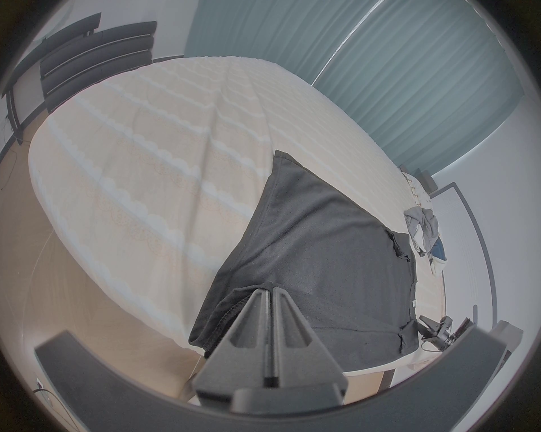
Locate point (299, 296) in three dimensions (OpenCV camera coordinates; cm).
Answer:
(3.2, 9.0, 14.9)

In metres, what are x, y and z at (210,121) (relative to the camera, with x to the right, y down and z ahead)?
(-0.106, -0.168, 0.222)

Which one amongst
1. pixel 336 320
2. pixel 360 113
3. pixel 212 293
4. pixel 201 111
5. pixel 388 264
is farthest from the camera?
pixel 360 113

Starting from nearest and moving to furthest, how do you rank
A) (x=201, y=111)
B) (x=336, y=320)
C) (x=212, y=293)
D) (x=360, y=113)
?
(x=212, y=293), (x=336, y=320), (x=201, y=111), (x=360, y=113)

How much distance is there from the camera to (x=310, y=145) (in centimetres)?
35.4

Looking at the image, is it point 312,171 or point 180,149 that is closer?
point 180,149

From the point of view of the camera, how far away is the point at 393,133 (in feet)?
3.629

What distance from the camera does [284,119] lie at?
1.173ft

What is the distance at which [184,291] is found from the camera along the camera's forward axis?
0.396ft

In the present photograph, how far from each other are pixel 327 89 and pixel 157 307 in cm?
174.3

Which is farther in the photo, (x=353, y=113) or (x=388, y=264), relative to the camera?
(x=353, y=113)

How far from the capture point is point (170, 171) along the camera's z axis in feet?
0.528

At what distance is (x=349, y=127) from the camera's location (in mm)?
710

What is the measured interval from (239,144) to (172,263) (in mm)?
207

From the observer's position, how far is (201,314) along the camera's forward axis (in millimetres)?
118

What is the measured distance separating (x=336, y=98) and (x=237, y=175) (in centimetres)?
155.4

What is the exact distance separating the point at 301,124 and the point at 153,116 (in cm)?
37.6

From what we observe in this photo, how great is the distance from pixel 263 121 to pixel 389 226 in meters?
0.490

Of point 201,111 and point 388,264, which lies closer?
point 201,111

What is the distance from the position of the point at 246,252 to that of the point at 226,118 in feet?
0.847

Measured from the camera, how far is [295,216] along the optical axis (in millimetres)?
210

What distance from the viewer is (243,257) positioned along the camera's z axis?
15.6 cm

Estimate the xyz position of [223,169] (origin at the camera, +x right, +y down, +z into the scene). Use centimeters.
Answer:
(-6.8, -6.7, 20.0)
